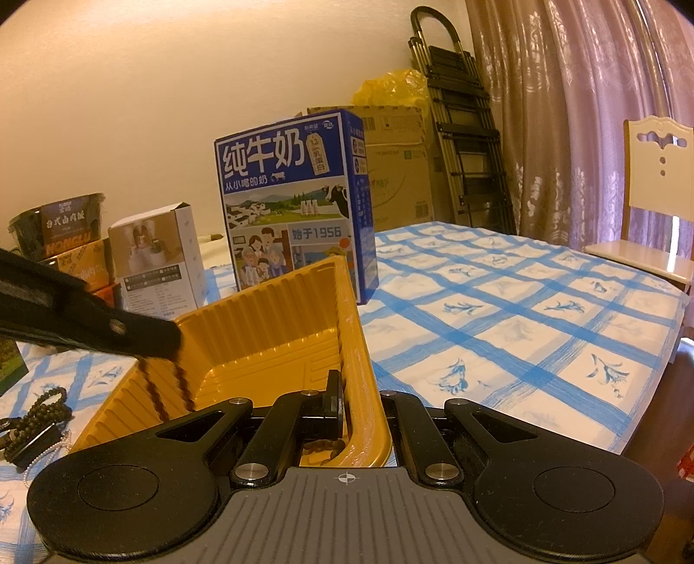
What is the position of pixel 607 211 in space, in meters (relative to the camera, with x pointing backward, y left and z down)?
(-1.061, -1.170, -0.398)

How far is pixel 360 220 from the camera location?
44.2cm

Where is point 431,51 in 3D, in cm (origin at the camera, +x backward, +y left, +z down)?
(-130.8, -45.8, -132.2)

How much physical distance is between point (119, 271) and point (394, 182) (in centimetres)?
78.8

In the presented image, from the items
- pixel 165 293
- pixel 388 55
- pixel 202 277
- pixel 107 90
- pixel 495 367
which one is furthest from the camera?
pixel 388 55

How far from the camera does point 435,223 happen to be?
39.83 inches

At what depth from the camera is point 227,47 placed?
1.02 m

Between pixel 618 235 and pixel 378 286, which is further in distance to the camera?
pixel 618 235

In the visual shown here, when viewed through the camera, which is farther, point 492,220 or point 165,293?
point 492,220

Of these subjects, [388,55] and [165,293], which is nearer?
[165,293]

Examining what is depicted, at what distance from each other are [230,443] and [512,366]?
0.924 ft

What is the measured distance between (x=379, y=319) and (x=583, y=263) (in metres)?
0.46

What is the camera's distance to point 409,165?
37.24 inches

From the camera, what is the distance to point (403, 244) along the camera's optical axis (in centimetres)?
79.6

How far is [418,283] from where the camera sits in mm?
526

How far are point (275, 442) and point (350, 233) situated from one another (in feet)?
1.29

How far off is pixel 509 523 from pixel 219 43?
1.60 m

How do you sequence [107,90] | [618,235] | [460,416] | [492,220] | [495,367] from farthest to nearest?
[492,220], [618,235], [107,90], [495,367], [460,416]

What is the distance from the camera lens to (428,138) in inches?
53.47

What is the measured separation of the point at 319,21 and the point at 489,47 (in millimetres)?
1003

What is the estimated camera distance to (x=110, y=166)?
3.166 ft

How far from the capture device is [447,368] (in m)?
0.29

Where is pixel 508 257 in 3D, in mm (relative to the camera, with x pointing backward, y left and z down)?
(-608, -335, -88)
